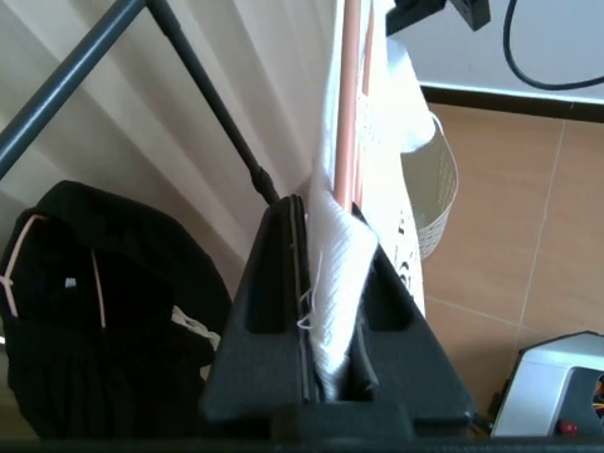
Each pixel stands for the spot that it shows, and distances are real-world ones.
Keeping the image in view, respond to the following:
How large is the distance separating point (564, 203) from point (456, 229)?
338 mm

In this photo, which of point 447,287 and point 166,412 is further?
point 447,287

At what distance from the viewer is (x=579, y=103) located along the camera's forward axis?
1.437 metres

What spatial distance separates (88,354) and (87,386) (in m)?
0.030

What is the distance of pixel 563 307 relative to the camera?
47.51 inches

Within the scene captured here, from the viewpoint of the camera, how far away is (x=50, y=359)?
0.353 m

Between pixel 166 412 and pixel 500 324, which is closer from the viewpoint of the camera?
pixel 166 412

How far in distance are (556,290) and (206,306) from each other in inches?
42.22

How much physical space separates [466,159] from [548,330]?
0.664m

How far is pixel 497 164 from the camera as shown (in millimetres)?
1507

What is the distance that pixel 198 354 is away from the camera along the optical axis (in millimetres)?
577

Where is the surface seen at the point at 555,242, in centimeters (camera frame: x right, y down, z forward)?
(78.8, 4.9, 130.7)

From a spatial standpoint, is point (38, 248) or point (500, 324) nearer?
point (38, 248)

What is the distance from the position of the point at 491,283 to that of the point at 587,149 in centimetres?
59.0

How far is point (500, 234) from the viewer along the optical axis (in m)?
1.375

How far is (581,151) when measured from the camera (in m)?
1.425

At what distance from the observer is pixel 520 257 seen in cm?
131.8

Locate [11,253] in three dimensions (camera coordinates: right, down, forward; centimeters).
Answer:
(-29.3, 2.7, 39.4)

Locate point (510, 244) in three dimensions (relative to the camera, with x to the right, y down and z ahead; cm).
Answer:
(66.9, 5.9, 134.8)

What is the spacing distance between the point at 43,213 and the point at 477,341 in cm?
118.6

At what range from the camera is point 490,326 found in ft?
4.082
